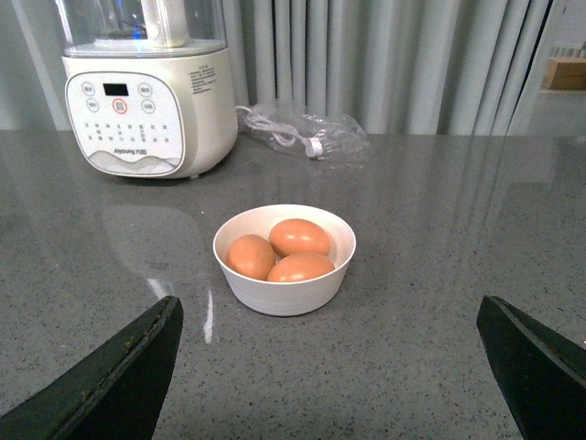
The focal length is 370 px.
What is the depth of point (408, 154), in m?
0.616
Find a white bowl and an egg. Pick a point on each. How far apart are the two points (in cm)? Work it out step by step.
White bowl: at (302, 297), depth ≈ 27.6 cm
Egg: at (302, 266), depth ≈ 27.9 cm
Gap across the image ≈ 2.3 cm
Depth gap = 27.9 - 27.6 = 0.3 cm
Distance = √(gap across the image² + depth gap²) = √(2.3² + 0.3²) = 2.3 cm
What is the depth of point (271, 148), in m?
0.640
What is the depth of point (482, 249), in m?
0.373
